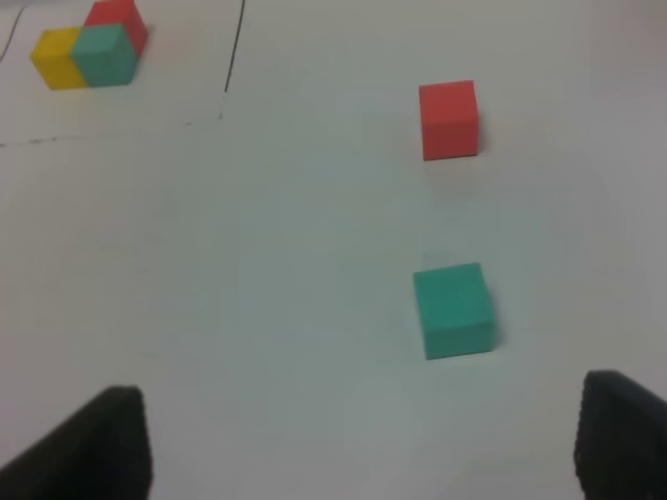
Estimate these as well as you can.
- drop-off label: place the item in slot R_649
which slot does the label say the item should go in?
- it should go in slot R_649.
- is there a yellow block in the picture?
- yes, there is
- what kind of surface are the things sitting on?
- they're on a smooth, pale whitish-grey surface with a few dark lines on it.
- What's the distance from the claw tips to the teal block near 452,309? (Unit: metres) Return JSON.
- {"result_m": 0.254}
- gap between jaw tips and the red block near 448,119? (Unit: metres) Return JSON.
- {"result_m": 0.365}
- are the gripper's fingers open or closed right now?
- the gripper's fingers are spread open.
